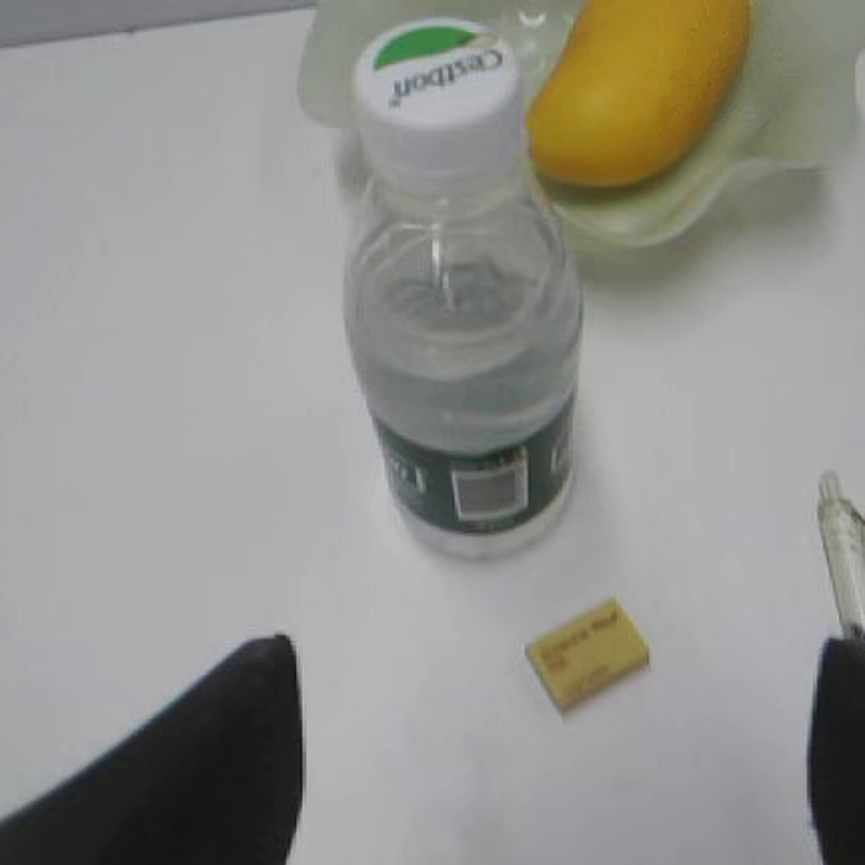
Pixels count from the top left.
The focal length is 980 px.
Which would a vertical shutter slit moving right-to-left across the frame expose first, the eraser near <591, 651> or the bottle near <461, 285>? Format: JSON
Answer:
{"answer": "the eraser"}
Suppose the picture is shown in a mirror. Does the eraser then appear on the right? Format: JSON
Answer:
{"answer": "no"}
